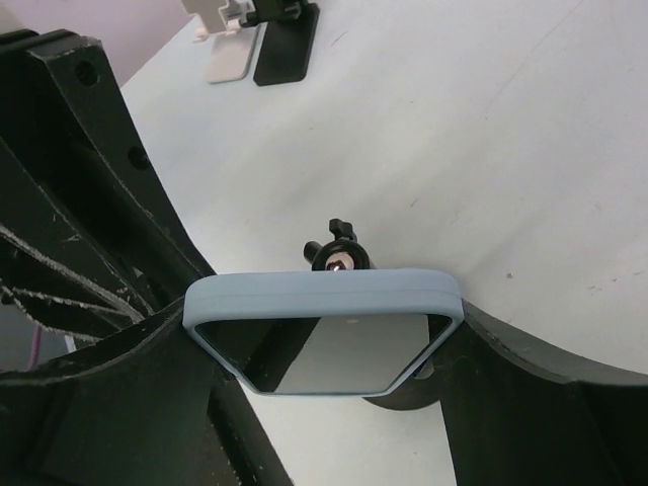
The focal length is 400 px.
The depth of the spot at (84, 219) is 6 in.
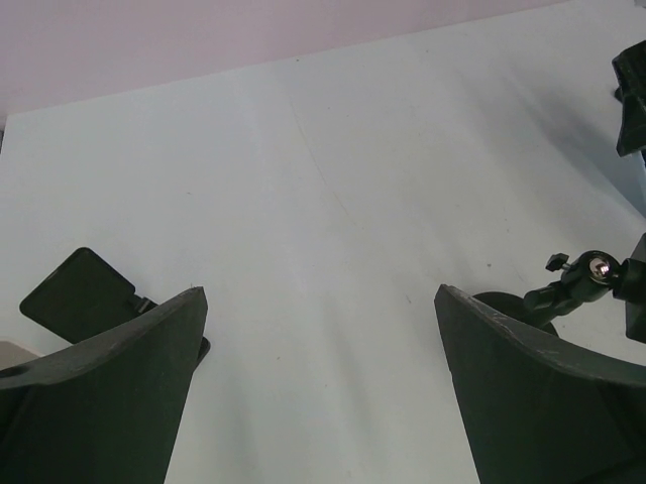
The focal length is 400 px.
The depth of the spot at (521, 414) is 3 in.
